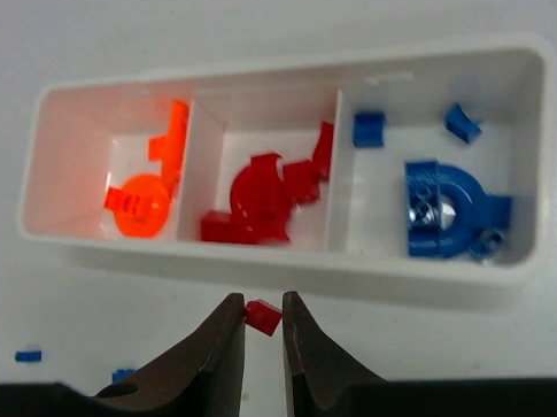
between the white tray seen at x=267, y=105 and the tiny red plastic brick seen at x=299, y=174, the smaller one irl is the tiny red plastic brick.
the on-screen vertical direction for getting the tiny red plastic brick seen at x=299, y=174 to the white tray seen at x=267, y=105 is up
